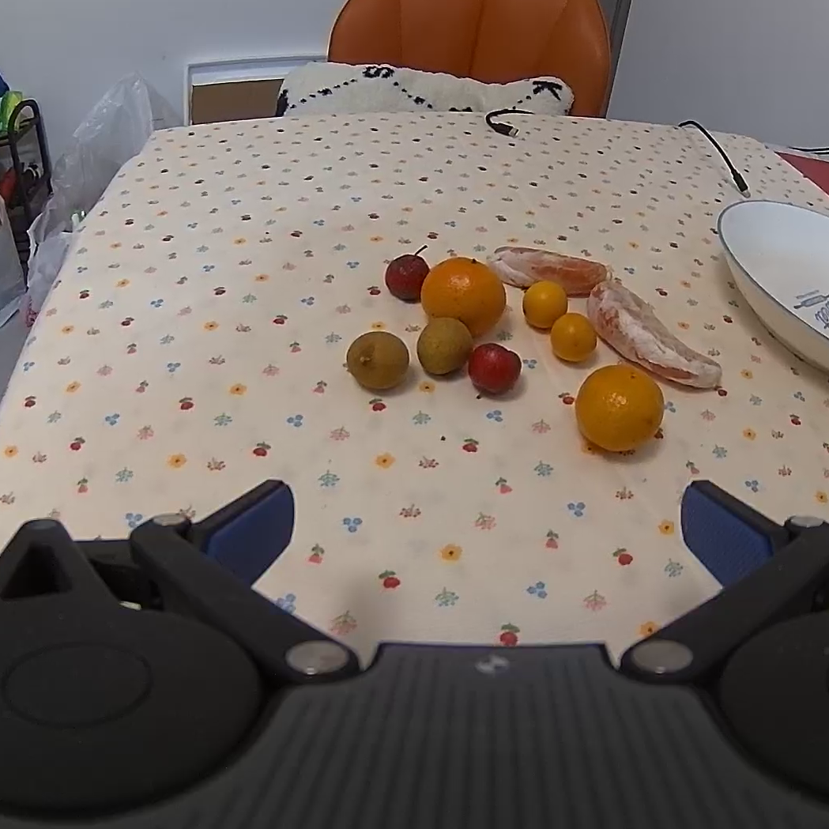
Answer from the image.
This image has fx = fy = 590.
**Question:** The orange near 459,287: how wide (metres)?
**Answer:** About 0.042 m.

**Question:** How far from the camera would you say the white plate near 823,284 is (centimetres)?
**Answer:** Roughly 39.5 cm.

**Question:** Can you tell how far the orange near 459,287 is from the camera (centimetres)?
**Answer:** 28.3 cm, roughly.

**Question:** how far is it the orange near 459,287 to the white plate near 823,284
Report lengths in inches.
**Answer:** 11.5 in or so.

